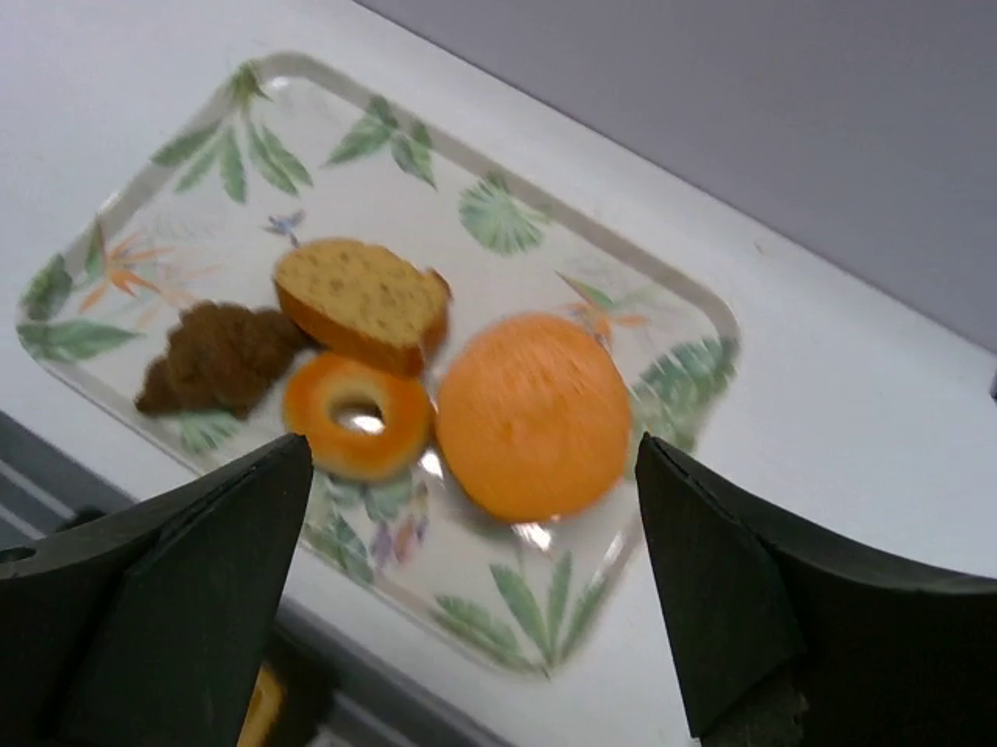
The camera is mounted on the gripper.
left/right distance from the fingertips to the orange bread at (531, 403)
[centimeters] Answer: right: 2.4 centimeters
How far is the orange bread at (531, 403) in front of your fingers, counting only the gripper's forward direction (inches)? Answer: 4.8 inches
